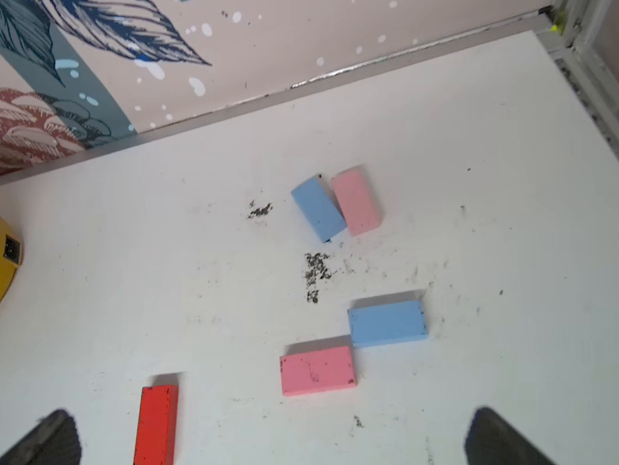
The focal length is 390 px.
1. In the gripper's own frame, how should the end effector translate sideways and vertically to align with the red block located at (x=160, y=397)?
Go 10.0 centimetres left and 20.8 centimetres down.
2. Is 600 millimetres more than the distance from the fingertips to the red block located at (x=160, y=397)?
yep
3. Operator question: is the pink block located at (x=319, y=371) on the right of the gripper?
yep
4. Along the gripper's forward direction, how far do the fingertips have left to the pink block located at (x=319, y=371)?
About 17.0 centimetres along the axis.
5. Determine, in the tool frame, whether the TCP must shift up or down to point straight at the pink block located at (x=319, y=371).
Shift down.
